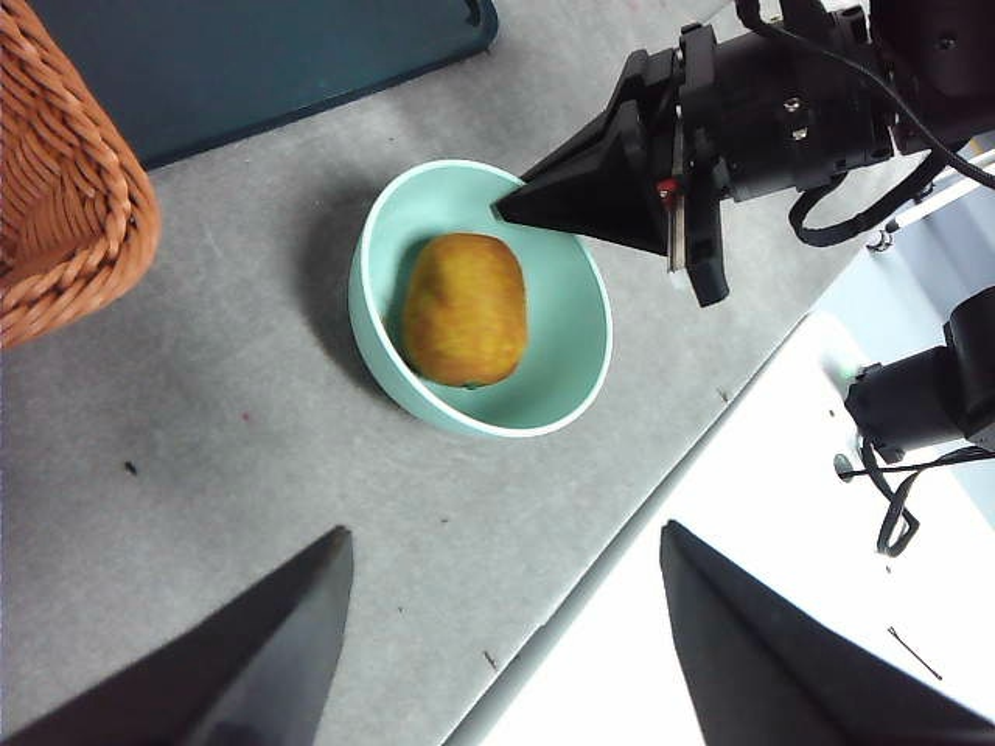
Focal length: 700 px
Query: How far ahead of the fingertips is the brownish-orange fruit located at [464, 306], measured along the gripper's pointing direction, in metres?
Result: 0.177
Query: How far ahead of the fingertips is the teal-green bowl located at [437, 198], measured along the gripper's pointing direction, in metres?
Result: 0.219
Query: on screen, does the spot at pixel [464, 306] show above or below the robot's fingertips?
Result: above
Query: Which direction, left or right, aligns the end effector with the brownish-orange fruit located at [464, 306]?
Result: left
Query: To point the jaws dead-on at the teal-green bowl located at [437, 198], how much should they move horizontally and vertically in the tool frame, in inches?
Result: left 1.3 / up 1.3
